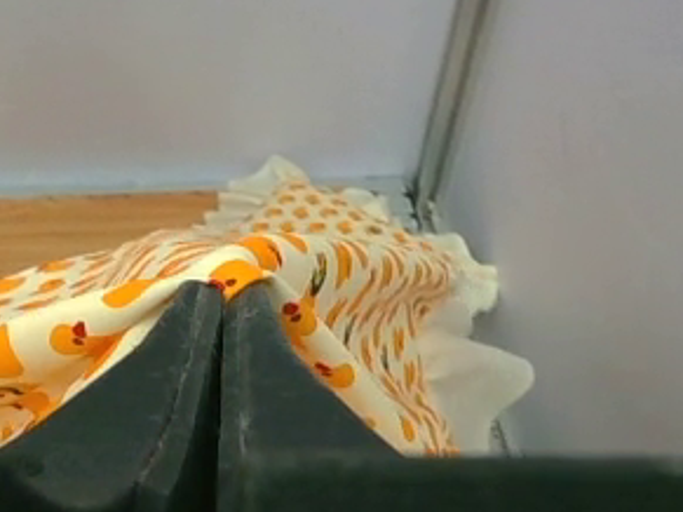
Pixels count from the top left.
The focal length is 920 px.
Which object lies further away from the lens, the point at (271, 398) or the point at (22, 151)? the point at (22, 151)
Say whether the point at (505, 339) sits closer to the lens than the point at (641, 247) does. nope
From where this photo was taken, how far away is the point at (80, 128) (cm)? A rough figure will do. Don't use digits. eighty-four centimetres
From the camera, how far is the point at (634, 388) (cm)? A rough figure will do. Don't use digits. sixty-one centimetres
